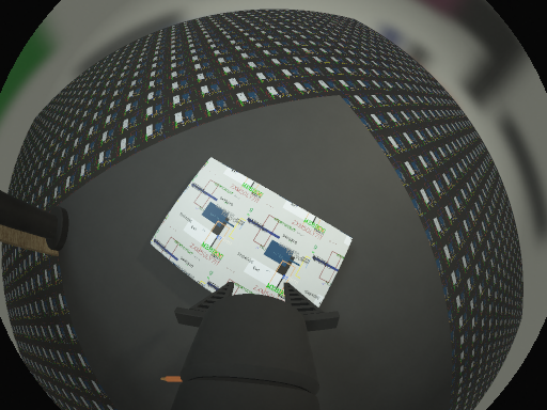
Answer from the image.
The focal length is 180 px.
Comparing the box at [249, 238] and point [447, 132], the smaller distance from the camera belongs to the box at [249, 238].
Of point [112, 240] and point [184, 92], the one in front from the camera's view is point [112, 240].
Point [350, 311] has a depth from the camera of 0.198 metres.
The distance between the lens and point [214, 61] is 1.401 metres.
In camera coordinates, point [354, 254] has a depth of 0.223 metres.
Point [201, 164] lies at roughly 0.247 metres from the camera.
